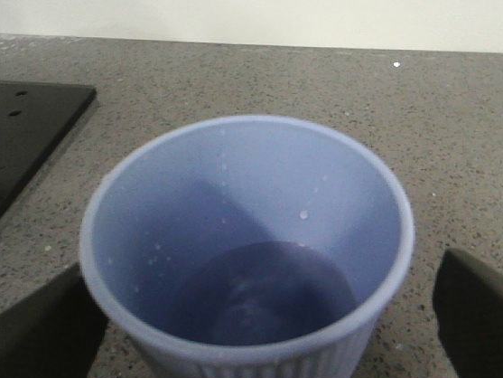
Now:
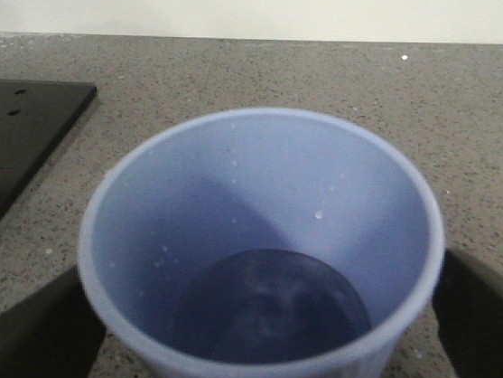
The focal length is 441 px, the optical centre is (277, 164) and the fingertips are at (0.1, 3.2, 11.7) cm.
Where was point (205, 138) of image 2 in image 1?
[197, 144]
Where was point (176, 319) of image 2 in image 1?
[170, 310]
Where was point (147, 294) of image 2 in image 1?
[142, 289]
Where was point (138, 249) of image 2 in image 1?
[134, 247]
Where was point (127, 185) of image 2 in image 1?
[124, 187]
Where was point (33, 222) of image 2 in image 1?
[33, 220]
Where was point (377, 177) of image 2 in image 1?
[356, 181]
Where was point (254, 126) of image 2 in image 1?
[242, 132]
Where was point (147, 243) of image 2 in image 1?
[142, 242]
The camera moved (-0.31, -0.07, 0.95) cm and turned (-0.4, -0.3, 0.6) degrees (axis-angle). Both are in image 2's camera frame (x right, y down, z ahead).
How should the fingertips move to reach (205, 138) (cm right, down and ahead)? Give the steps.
In image 1: (197, 144)
Lens distortion: small
Without the rotation = (197, 144) rotated by (0.4, 0.3, -0.6) degrees = (199, 142)
Parallax in x = 199 − 205 = -6 px, too small to triangulate
Depth ≈ 13.4 cm
Right of the camera = (x − centre x) × depth / focal length = (205 − 277) × 13.4 / 441 = -2.2 cm
Down from the camera = (y − centre y) × depth / focal length = (138 − 164) × 13.4 / 441 = -0.8 cm
Offset = (right, down, depth) − fingertips = (-2.2, -0.8, 13.4) − (0.1, 3.2, 11.7) = (-2.3, -4.0, 1.7) cm
Would closing now pinch that exact spot? no
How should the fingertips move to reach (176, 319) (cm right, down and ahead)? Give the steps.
In image 1: (170, 310)
Lens distortion: small, but the shift is too small to rely on once the turn is undone
Depth ≈ 13.7 cm
Right of the camera = (x − centre x) × depth / focal length = (176 − 277) × 13.7 / 441 = -3.1 cm
Down from the camera = (y − centre y) × depth / focal length = (319 − 164) × 13.7 / 441 = 4.8 cm
Offset = (right, down, depth) − fingertips = (-3.1, 4.8, 13.7) − (0.1, 3.2, 11.7) = (-3.2, 1.6, 2.0) cm
Would closing now pinch that exact spot? no
